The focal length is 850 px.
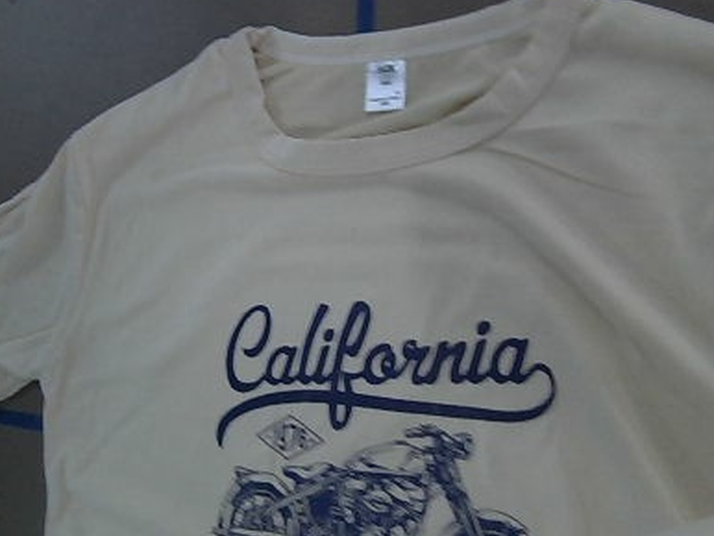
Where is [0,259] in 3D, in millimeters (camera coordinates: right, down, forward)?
(-239, -6, 557)

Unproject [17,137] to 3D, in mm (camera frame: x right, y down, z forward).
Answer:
(-230, -89, 563)

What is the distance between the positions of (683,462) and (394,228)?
6.51 inches

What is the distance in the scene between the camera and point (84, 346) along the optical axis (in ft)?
1.698

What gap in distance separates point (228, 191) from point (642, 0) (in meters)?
0.229

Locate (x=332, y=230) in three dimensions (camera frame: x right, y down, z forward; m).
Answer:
(-0.013, -0.020, 0.446)

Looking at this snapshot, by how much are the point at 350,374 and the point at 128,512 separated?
6.50 inches

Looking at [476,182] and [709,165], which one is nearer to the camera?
[709,165]

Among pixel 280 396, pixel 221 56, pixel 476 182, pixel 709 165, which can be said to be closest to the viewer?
pixel 709 165

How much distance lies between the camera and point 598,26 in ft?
1.293

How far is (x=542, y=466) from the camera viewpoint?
0.381m

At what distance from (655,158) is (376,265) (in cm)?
13.6

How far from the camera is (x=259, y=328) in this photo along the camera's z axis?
459 mm

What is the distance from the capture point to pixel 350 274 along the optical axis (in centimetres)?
43.8

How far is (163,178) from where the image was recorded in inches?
19.72

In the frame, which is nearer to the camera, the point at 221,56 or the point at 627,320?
the point at 627,320

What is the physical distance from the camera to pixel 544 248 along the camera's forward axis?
15.46 inches

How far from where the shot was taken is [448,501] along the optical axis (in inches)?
15.74

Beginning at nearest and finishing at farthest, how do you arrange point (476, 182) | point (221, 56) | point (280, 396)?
point (476, 182) → point (280, 396) → point (221, 56)

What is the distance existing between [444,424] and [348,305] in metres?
0.077

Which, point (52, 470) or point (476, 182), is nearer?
point (476, 182)

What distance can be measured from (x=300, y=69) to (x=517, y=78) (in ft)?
0.396

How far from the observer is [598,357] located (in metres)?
0.377
